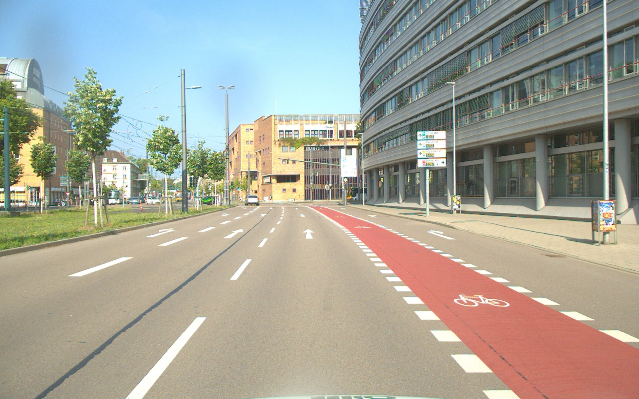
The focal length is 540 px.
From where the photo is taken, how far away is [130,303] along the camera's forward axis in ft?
24.2

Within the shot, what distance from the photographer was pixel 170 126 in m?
33.5

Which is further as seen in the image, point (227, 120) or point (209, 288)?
point (227, 120)

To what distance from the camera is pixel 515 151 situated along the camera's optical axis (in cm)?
3216

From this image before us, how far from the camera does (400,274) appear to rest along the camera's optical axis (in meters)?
10.3

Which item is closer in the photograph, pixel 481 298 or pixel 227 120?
pixel 481 298

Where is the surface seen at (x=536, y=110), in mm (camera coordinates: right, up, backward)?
(10996, 4226, -27873)

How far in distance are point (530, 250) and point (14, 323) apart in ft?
40.3

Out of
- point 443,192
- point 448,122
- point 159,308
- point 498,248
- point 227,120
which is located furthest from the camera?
point 227,120

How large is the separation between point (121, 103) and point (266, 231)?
8.02 m

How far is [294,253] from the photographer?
13.7m

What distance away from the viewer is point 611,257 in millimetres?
13021

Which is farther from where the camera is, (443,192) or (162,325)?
(443,192)

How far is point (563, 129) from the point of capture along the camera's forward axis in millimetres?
27664

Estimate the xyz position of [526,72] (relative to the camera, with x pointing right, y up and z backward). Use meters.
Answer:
(10.86, 6.35, -28.91)

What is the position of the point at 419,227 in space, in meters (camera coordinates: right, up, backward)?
(4.23, -1.34, -23.89)

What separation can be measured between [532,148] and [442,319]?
2671 centimetres

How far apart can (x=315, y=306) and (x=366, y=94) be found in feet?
203

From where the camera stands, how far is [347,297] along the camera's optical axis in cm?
792

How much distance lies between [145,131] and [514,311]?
34.0 metres

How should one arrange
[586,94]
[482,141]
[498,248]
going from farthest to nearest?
1. [482,141]
2. [586,94]
3. [498,248]

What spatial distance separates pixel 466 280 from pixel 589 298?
7.01 ft

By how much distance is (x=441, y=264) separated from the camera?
11.8 meters
